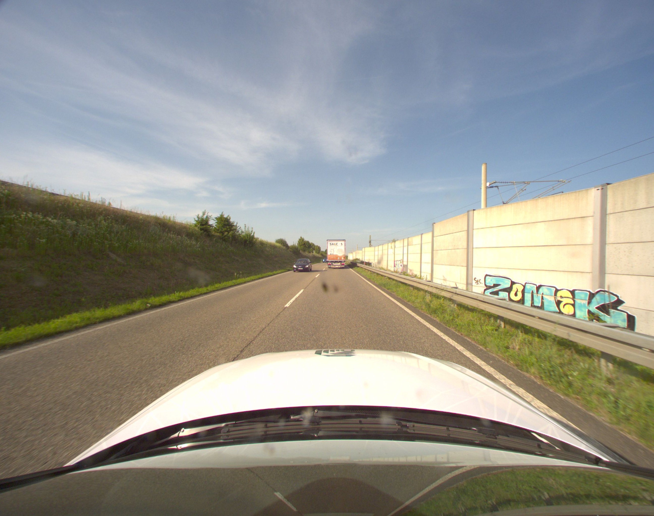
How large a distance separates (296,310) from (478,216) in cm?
1117

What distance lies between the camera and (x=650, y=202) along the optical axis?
23.7 feet

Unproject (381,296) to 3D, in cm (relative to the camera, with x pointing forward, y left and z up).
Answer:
(938, -192, -152)

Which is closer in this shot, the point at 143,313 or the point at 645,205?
the point at 143,313

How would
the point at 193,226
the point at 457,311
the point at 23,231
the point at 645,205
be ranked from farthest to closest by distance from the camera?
1. the point at 193,226
2. the point at 23,231
3. the point at 645,205
4. the point at 457,311

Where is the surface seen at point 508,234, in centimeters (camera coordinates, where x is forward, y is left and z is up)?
(1148, -831, 101)

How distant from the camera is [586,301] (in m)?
8.89

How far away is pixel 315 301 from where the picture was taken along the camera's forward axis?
8513mm

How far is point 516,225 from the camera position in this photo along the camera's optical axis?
1115cm

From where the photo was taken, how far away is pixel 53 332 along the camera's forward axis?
191 inches

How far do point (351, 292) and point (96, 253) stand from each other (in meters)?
11.8

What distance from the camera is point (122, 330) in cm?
513

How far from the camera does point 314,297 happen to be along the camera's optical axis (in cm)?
945

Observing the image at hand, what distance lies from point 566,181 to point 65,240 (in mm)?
26059

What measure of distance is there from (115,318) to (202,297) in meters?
3.22

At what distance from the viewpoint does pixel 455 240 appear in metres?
15.0

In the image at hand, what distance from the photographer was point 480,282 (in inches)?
502

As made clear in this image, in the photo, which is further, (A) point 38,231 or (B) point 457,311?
(A) point 38,231

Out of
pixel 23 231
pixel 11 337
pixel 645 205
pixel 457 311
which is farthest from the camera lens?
pixel 23 231

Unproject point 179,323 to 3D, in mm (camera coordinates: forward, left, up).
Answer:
(5676, 3530, -1526)

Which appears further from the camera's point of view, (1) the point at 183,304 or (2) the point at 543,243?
(2) the point at 543,243

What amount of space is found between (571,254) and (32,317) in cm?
1746

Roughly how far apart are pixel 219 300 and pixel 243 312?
2.32 m
